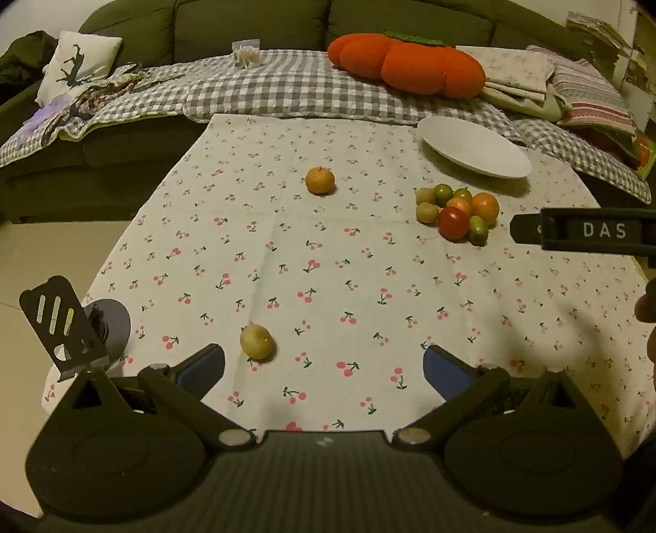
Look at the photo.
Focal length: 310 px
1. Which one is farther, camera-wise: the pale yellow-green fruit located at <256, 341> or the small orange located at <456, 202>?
the small orange
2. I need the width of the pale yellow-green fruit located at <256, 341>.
1.0in
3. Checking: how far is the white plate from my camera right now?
19.2in
